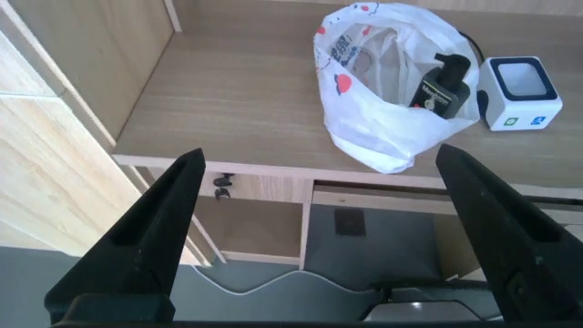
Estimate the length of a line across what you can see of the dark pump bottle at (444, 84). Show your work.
True span ≈ 6.4 cm
Edges: (424, 75), (468, 95)
Apparent span = √((468 - 424)² + (95 - 75)²) = 48 px
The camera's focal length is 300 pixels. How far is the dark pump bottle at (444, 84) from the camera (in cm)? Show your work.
Distance = focal length × true span / apparent span = 300 × 6.4 / 48 = 40.0 cm
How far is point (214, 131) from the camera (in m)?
0.48
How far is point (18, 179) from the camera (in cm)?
56.1
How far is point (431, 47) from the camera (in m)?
0.55
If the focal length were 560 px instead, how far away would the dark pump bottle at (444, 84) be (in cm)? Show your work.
Distance = focal length × true span / apparent span = 560 × 6.4 / 48 = 74.7 cm
